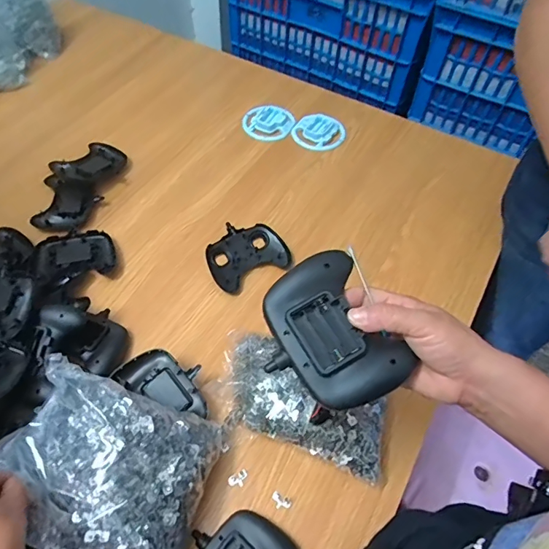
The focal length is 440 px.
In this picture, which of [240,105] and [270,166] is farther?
[240,105]

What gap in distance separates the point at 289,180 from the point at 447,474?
592 millimetres

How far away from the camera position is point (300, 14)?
1.144m

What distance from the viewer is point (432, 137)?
0.840 m

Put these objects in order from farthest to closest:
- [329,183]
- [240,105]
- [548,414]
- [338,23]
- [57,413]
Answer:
1. [338,23]
2. [240,105]
3. [329,183]
4. [57,413]
5. [548,414]

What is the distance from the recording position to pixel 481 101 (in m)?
1.035

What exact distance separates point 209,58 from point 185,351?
685 mm

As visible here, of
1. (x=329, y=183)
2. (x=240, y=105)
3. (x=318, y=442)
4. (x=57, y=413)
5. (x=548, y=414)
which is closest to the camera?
(x=548, y=414)

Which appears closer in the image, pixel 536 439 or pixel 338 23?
pixel 536 439

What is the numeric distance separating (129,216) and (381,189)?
430 millimetres

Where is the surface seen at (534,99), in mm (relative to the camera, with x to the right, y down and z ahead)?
(259, -175, 448)

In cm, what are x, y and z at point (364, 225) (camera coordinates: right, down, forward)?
(14.5, -8.0, 71.9)

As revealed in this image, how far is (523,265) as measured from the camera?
68.0 cm

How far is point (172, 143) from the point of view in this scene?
82.5cm

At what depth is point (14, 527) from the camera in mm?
324

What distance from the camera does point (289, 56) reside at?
126.3cm

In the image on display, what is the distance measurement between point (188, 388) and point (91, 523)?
0.181m

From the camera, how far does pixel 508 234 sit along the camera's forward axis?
677 millimetres

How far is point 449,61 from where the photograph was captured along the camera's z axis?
38.73 inches

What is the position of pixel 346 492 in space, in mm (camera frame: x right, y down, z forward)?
(83, 252, 508)

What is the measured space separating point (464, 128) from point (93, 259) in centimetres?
93.8

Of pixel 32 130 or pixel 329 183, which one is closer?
pixel 329 183

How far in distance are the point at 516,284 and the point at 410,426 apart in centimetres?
32.9
